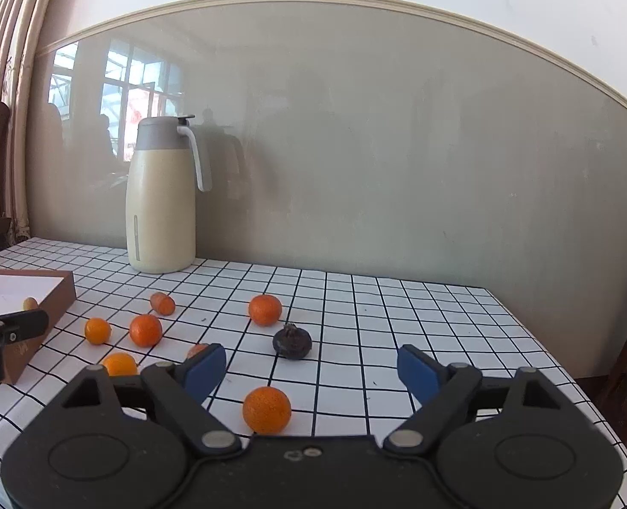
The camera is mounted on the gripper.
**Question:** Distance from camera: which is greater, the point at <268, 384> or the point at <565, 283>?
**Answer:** the point at <565, 283>

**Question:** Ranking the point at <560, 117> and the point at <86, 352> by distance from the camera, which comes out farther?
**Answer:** the point at <560, 117>

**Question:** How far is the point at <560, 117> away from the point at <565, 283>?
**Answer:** 40.9 centimetres

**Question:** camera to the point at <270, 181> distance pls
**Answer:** 61.3 centimetres

